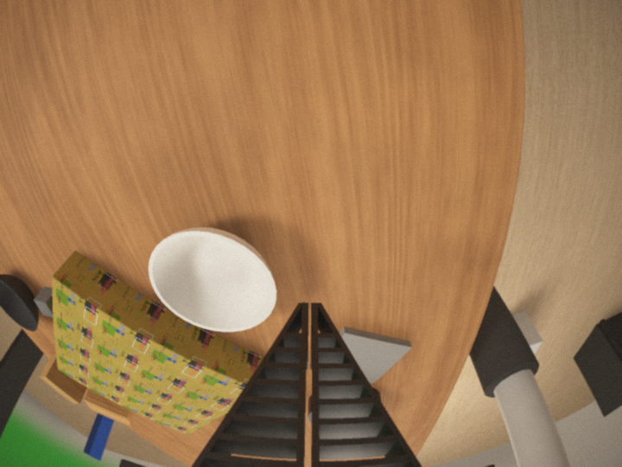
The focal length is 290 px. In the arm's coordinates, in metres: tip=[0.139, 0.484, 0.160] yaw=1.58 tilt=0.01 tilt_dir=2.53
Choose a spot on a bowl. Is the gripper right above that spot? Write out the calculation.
Bowl: at (212, 279)
Spot straight below the gripper: (310, 230)
Gap right in the picture ≈ -0.074 m
Gap up in the picture ≈ -0.042 m
Picture right, in the arm's axes = (cos(yaw), sin(yaw)) = (cos(1.58), sin(1.58)) = (-0.009, 1.000)
Picture up, in the arm's axes = (-sin(yaw), cos(yaw)) = (-1.000, -0.009)
Move = gap right * picture right + gap up * picture up = -0.074 * (-0.009, 1.000) + (-0.042) * (-1.000, -0.009) = (0.043, -0.074) m
New position = tip + move = (0.139, 0.484) + (0.043, -0.074) = (0.182, 0.410) m
Distance to move = sqrt(0.043^2 + (-0.074)^2) = 0.086 m
Lined up (within 0.02 m)? 0.086 >= 0.02, so no
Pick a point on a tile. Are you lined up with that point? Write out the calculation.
Tile: at (374, 351)
Spot straight below the gripper: (310, 230)
Gap right in the picture ≈ 0.062 m
Gap up in the picture ≈ -0.129 m
Picture right, in the arm's axes = (cos(yaw), sin(yaw)) = (cos(1.58), sin(1.58)) = (-0.009, 1.000)
Picture up, in the arm's axes = (-sin(yaw), cos(yaw)) = (-1.000, -0.009)
Move = gap right * picture right + gap up * picture up = 0.062 * (-0.009, 1.000) + (-0.129) * (-1.000, -0.009) = (0.128, 0.063) m
New position = tip + move = (0.139, 0.484) + (0.128, 0.063) = (0.267, 0.547) m
Distance to move = sqrt(0.128^2 + 0.063^2) = 0.143 m
Lined up (within 0.02 m)? 0.143 >= 0.02, so no
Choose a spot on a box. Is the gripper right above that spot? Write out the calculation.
Box: at (142, 350)
Spot straight below the gripper: (310, 230)
Gap right in the picture ≈ -0.148 m
Gap up in the picture ≈ -0.102 m
Picture right, in the arm's axes = (cos(yaw), sin(yaw)) = (cos(1.58), sin(1.58)) = (-0.009, 1.000)
Picture up, in the arm's axes = (-sin(yaw), cos(yaw)) = (-1.000, -0.009)
Move = gap right * picture right + gap up * picture up = -0.148 * (-0.009, 1.000) + (-0.102) * (-1.000, -0.009) = (0.103, -0.147) m
New position = tip + move = (0.139, 0.484) + (0.103, -0.147) = (0.242, 0.337) m
Distance to move = sqrt(0.103^2 + (-0.147)^2) = 0.179 m
Lined up (within 0.02 m)? 0.179 >= 0.02, so no
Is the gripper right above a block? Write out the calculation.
Block: at (45, 301)
Spot straight below the gripper: (310, 230)
Gap right in the picture ≈ -0.284 m
Gap up in the picture ≈ -0.077 m
Picture right, in the arm's axes = (cos(yaw), sin(yaw)) = (cos(1.58), sin(1.58)) = (-0.009, 1.000)
Picture up, in the arm's axes = (-sin(yaw), cos(yaw)) = (-1.000, -0.009)
Move = gap right * picture right + gap up * picture up = -0.284 * (-0.009, 1.000) + (-0.077) * (-1.000, -0.009) = (0.080, -0.283) m
New position = tip + move = (0.139, 0.484) + (0.080, -0.283) = (0.219, 0.201) m
Distance to move = sqrt(0.080^2 + (-0.283)^2) = 0.294 m
Lined up (within 0.02 m)? 0.294 >= 0.02, so no
